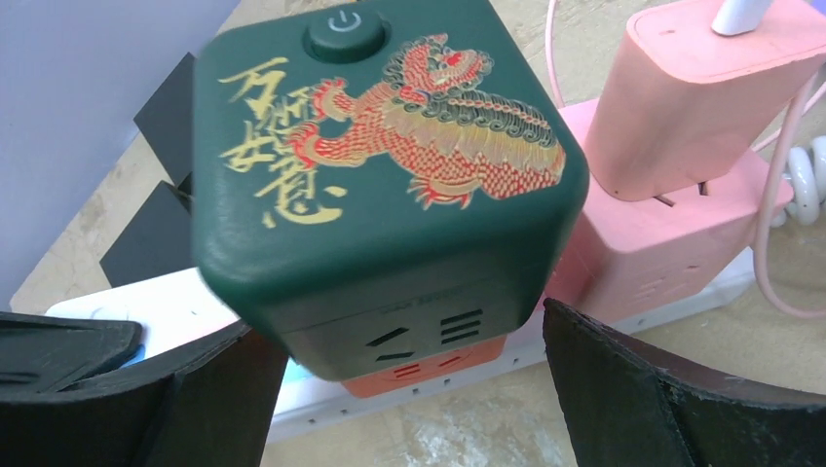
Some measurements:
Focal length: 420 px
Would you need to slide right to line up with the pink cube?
yes
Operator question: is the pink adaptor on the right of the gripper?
yes
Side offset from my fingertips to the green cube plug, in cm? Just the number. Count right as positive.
-0.5
